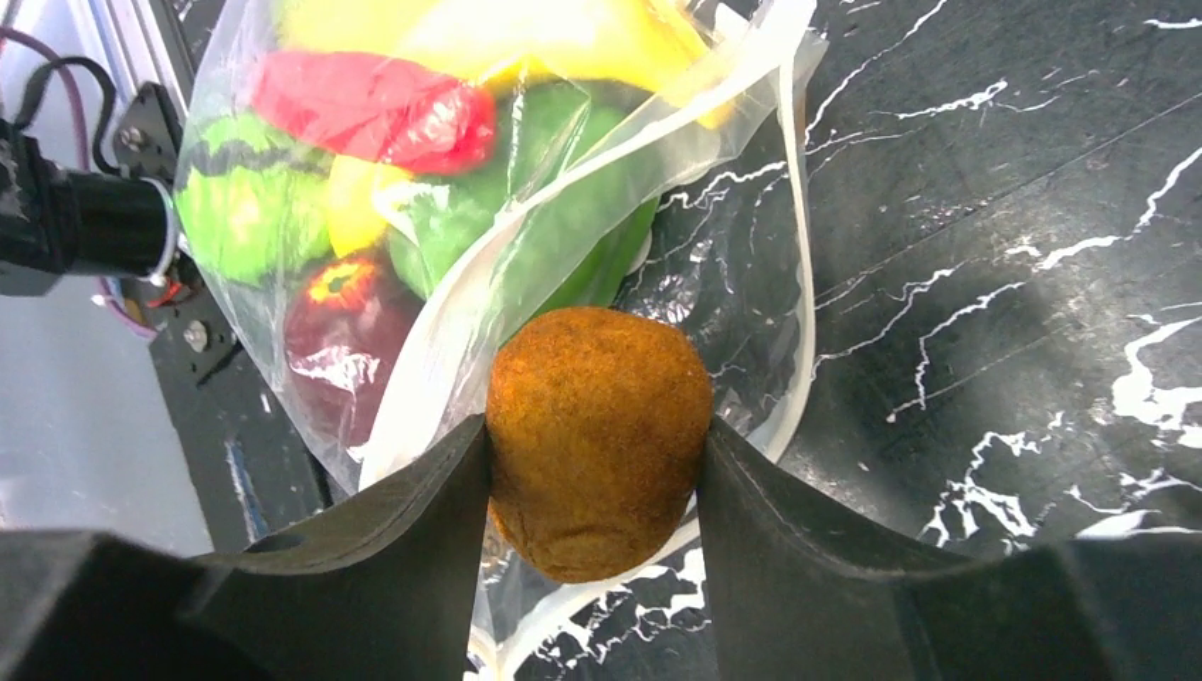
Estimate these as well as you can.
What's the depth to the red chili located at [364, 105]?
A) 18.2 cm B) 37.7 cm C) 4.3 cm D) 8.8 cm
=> A)
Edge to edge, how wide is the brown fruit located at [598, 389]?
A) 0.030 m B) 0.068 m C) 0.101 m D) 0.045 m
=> D)
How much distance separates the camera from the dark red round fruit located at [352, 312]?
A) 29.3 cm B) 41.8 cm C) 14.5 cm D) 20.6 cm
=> D)
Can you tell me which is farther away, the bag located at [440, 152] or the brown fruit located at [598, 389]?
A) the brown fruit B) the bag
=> B)
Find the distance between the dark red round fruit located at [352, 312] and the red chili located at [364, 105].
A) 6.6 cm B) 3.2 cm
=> A)
